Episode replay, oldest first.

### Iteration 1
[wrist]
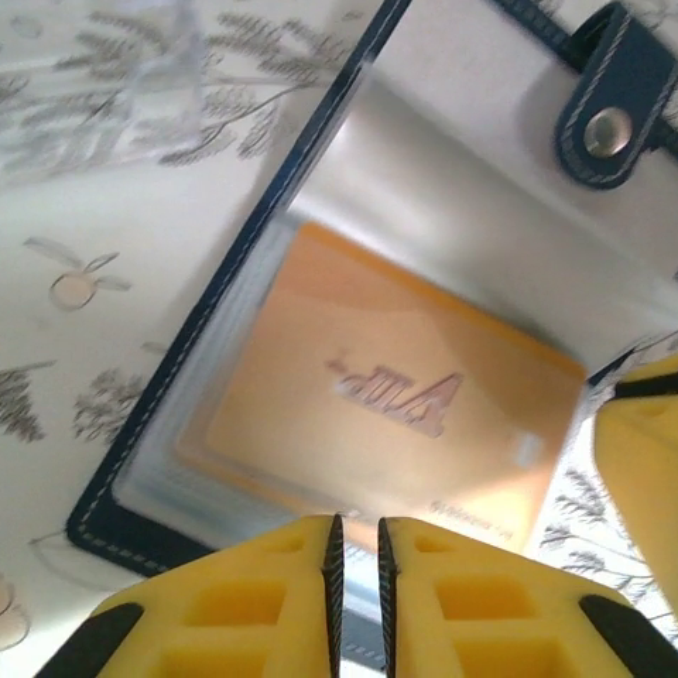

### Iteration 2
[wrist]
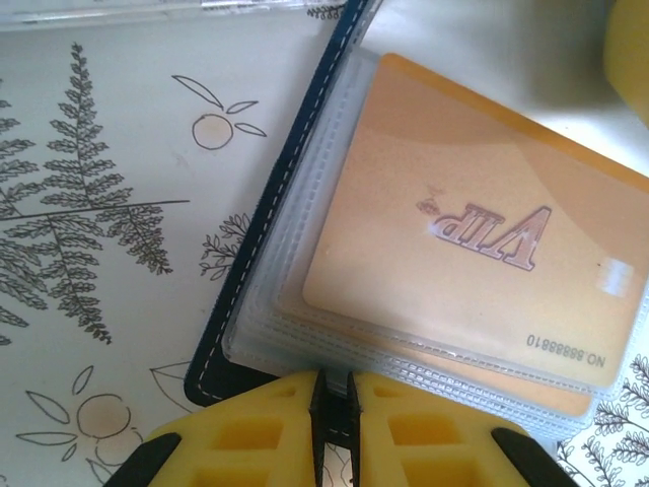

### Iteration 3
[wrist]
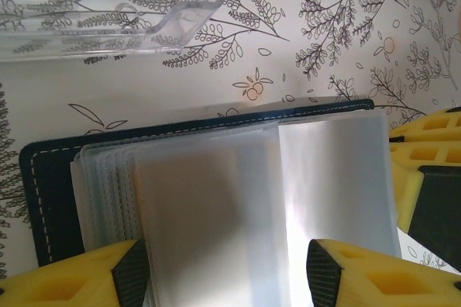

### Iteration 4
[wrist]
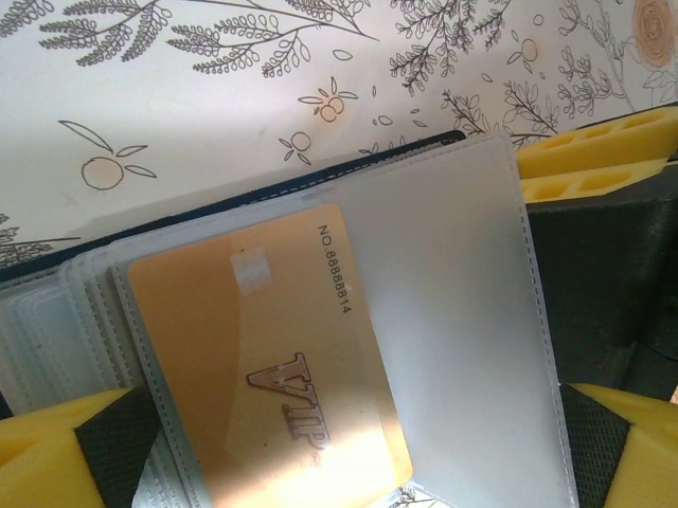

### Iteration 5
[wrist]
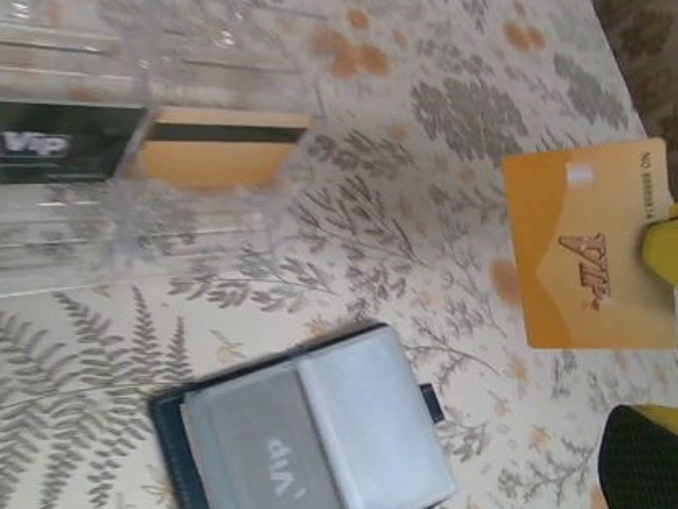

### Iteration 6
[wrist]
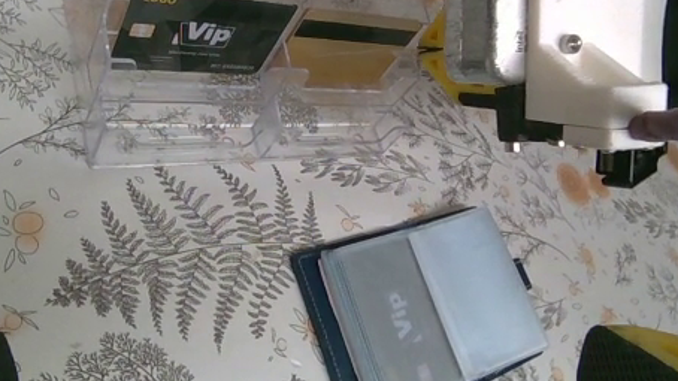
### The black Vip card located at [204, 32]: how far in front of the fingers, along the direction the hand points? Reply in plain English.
215 mm.

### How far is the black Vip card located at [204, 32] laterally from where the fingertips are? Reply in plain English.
Around 42 mm left.

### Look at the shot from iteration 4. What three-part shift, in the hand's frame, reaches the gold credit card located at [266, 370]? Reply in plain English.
The move is 19 mm left, 8 mm up and 3 mm forward.

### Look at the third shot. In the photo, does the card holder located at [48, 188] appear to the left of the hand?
Yes.

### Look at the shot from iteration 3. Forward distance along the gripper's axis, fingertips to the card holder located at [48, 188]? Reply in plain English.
About 6 mm, forward only.

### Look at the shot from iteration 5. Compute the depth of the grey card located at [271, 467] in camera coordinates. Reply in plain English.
Estimated at 307 mm.

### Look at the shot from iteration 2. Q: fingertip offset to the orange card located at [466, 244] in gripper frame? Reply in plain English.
About 29 mm right, 34 mm up and 9 mm forward.

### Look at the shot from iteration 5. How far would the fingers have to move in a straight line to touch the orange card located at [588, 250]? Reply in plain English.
The orange card located at [588, 250] is 185 mm away.

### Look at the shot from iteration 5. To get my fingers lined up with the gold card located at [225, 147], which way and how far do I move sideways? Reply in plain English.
Close to 27 mm left.

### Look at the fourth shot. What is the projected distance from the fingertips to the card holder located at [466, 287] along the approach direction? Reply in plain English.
It's 19 mm.

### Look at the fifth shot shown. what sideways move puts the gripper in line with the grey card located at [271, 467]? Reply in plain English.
It's 5 mm left.

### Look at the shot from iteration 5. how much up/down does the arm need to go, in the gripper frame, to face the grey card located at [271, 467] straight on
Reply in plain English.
I'd say 176 mm down.

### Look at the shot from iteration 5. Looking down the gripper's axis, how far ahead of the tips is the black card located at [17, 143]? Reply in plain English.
Around 172 mm to go.

